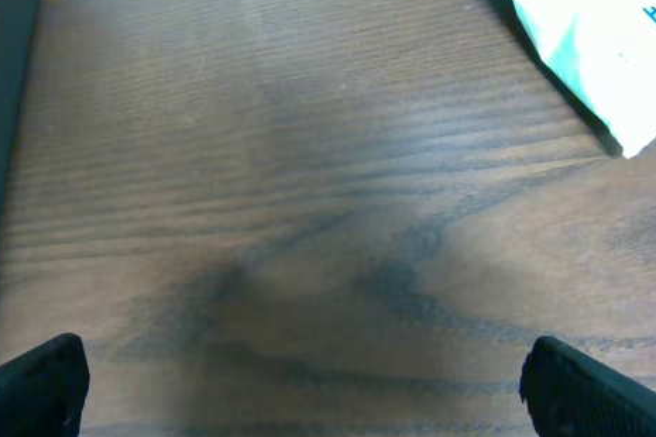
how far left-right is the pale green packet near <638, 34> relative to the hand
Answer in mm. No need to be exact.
137 millimeters right
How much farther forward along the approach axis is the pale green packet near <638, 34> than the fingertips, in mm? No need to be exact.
123 millimeters
